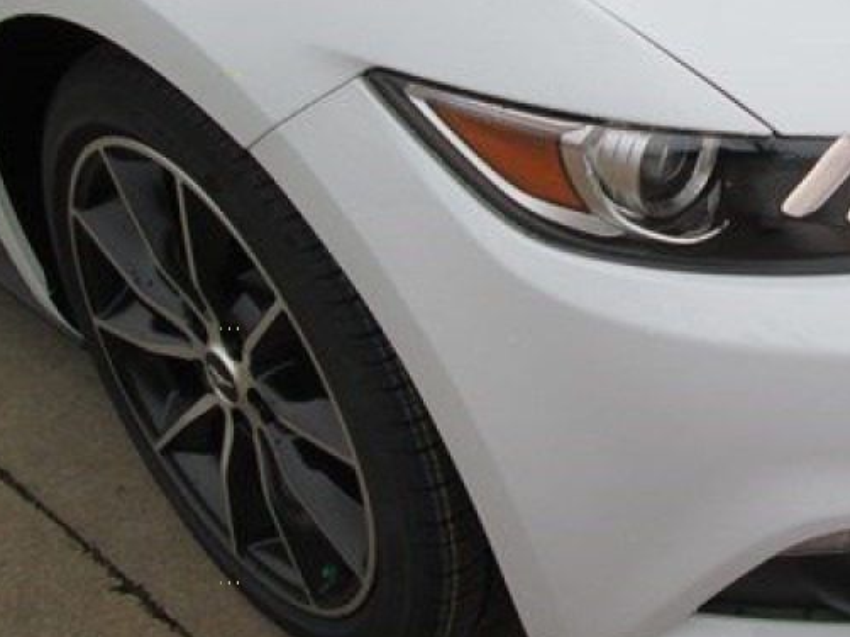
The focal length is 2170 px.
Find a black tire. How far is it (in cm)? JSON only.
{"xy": [256, 376], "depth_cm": 202.3}
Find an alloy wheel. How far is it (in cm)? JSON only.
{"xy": [220, 375], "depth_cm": 209.3}
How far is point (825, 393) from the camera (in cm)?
163.1
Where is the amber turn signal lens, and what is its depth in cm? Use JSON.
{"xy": [515, 155], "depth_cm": 168.6}
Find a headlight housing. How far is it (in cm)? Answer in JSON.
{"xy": [735, 187], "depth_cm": 166.5}
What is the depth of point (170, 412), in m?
2.245
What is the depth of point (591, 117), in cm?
166.1
